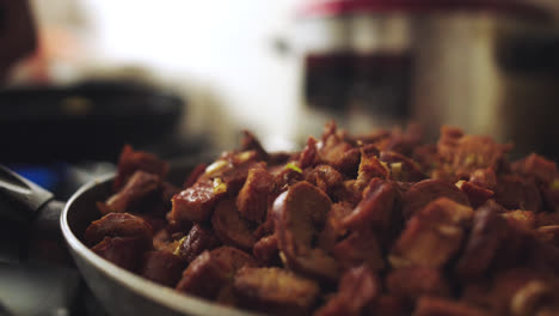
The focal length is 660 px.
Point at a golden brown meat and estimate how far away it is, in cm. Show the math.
Location: (302, 230)
Endpoints: (294, 184), (312, 275)
Span in the image = √((312 − 294)² + (275 − 184)²) = 93 px
True span ≈ 3.7 cm
Depth = focal length × true span ÷ span in the image = 660 × 3.7 ÷ 93 = 26.3 cm
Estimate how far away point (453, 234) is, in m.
0.237
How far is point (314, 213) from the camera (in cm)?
27.1
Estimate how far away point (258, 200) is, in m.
0.298
